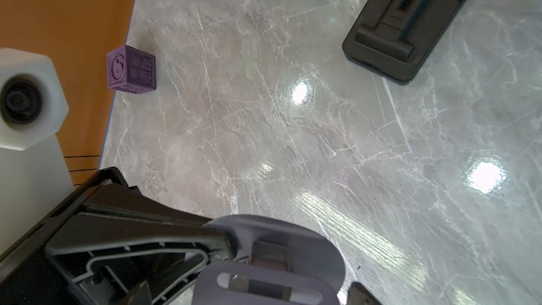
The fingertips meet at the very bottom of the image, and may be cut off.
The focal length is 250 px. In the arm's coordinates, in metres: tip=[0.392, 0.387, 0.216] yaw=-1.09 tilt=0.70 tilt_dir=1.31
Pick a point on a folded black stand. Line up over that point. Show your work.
Folded black stand: at (413, 10)
Where the gripper would land: (348, 204)
Error right in the image ~ 0.055 m
Error up in the image ~ 0.162 m
Image right, in the arm's axes = (cos(yaw), sin(yaw)) = (cos(-1.09), sin(-1.09)) = (0.462, -0.887)
Image up, in the arm's axes = (-sin(yaw), cos(yaw)) = (0.887, 0.462)
Move = error right * image right + error up * image up = 0.055 * (0.462, -0.887) + 0.162 * (0.887, 0.462) = (0.169, 0.026) m
New position = tip + move = (0.392, 0.387) + (0.169, 0.026) = (0.561, 0.413) m
Distance to move = sqrt(0.169**2 + 0.026**2) = 0.171 m
Lined up already (within 0.02 m)? 0.171 >= 0.02, so no
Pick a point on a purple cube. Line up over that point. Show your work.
Purple cube: at (132, 68)
Where the gripper would land: (348, 204)
Error right in the image ~ -0.315 m
Error up in the image ~ 0.174 m
Image right, in the arm's axes = (cos(yaw), sin(yaw)) = (cos(-1.09), sin(-1.09)) = (0.462, -0.887)
Image up, in the arm's axes = (-sin(yaw), cos(yaw)) = (0.887, 0.462)
Move = error right * image right + error up * image up = -0.315 * (0.462, -0.887) + 0.174 * (0.887, 0.462) = (0.009, 0.360) m
New position = tip + move = (0.392, 0.387) + (0.009, 0.360) = (0.401, 0.747) m
Distance to move = sqrt(0.009**2 + 0.360**2) = 0.360 m
Lined up already (within 0.02 m)? 0.360 >= 0.02, so no
